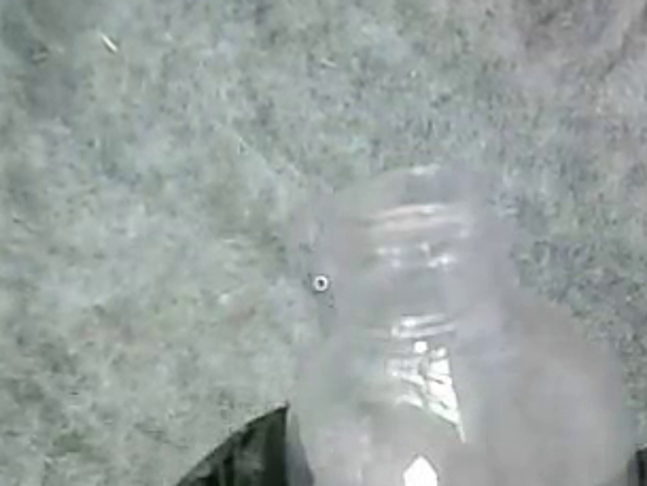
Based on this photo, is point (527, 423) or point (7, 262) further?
point (7, 262)

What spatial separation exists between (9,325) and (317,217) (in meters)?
0.06

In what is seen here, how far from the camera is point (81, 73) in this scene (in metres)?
0.18

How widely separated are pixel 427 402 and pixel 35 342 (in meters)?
0.08

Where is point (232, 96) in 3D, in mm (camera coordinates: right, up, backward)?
(-16, 26, -177)

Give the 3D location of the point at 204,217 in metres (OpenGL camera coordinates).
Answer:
(-0.021, 0.004, -0.175)

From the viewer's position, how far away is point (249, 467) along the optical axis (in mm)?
126

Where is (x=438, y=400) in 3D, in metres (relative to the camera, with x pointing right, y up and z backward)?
(0.015, -0.021, -0.129)

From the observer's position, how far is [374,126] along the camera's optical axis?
0.18 m

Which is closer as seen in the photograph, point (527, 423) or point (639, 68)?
point (527, 423)

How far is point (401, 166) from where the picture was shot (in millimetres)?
175

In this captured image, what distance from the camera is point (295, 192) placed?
17.5 centimetres

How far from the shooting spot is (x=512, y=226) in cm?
17.4

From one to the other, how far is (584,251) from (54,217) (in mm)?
94

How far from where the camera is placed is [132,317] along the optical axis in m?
0.17

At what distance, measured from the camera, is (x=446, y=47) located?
0.18m

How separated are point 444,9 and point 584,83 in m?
0.03

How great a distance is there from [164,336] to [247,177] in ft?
0.10

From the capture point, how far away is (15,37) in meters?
0.18

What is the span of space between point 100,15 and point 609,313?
105 mm

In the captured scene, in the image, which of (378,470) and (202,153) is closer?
(378,470)
